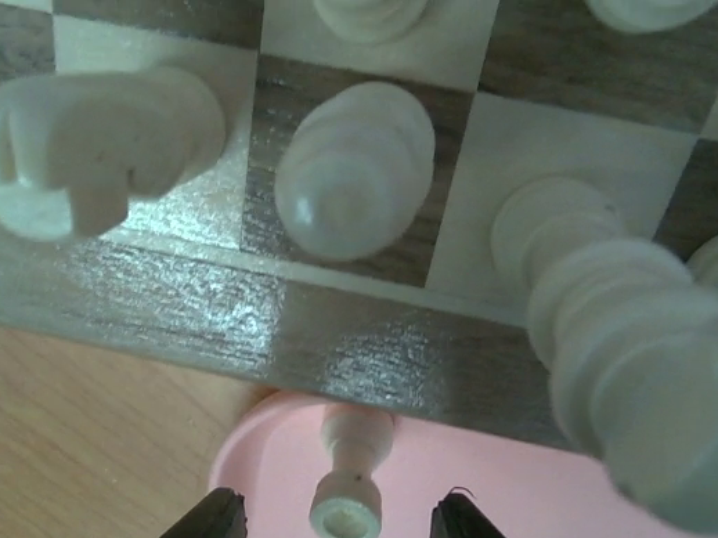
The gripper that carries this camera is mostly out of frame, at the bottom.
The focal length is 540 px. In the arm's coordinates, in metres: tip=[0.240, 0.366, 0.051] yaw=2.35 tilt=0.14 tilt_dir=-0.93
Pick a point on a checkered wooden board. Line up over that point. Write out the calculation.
Checkered wooden board: pixel (534, 91)
Spot straight below the gripper: (346, 504)
Gap right in the image ~ 0.024 m
Gap up in the image ~ 0.069 m
Image right, in the arm's axes = (cos(yaw), sin(yaw)) = (cos(2.35), sin(2.35)) = (-0.703, 0.711)
Image up, in the arm's axes = (-sin(yaw), cos(yaw)) = (-0.711, -0.703)
Move = gap right * image right + gap up * image up = 0.024 * (-0.703, 0.711) + 0.069 * (-0.711, -0.703) = (-0.066, -0.031) m
New position = tip + move = (0.240, 0.366) + (-0.066, -0.031) = (0.174, 0.335) m
Distance to move = sqrt((-0.066)**2 + (-0.031)**2) = 0.073 m
Lined up before the move (within 0.02 m)? 0.073 >= 0.02, so no
